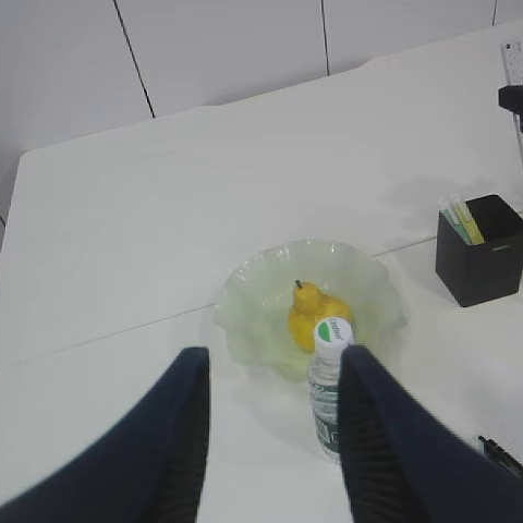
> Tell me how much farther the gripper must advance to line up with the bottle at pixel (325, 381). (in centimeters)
28.2 centimeters
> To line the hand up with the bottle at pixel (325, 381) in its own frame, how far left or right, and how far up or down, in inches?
1.9 inches right / 7.9 inches down
